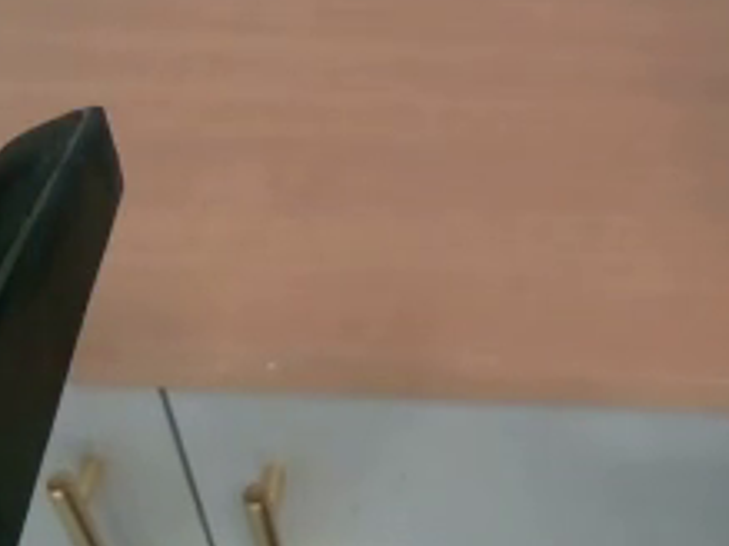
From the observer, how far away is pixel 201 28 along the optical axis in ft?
1.578

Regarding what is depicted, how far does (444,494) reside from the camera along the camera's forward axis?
39.6cm

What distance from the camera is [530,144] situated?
41.4 cm

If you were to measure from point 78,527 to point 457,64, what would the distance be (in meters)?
0.238

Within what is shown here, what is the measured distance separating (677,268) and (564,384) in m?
0.065

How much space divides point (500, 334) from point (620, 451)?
0.186ft

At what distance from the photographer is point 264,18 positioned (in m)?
0.484

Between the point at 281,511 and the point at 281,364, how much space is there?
0.294 ft

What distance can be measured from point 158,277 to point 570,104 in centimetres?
17.5

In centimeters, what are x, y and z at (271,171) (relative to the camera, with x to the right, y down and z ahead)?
(-3.6, -4.0, 41.4)

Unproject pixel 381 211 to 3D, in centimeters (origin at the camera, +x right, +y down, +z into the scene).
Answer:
(0.6, -2.4, 39.6)

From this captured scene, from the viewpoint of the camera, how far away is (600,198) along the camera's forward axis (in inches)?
15.44

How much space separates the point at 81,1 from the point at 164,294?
19.4cm

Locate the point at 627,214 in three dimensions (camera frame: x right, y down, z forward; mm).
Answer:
(94, -22, 386)

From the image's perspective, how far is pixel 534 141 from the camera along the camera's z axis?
0.416 metres

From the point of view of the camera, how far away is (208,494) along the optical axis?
41.3 centimetres

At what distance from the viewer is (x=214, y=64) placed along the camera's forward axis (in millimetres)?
463

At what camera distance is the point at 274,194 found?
40.6 centimetres
